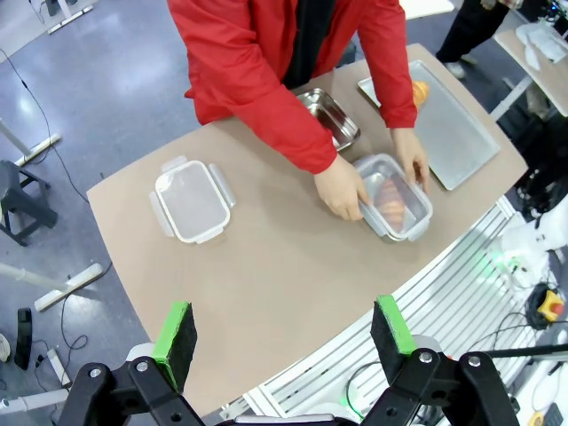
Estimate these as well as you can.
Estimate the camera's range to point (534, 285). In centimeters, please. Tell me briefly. Point (534, 285) lies at roughly 82.8 centimeters from the camera.
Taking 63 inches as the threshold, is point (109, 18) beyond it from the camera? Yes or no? yes
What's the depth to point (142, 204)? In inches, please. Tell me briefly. The distance from the camera to point (142, 204) is 27.9 inches.
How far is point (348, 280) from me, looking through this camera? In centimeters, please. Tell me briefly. Relative to the camera, point (348, 280) sits at a depth of 68.8 centimeters.
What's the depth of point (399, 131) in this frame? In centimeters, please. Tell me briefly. Seen from the camera, point (399, 131) lies at a depth of 67.7 centimeters.
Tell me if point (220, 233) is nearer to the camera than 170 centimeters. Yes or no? yes
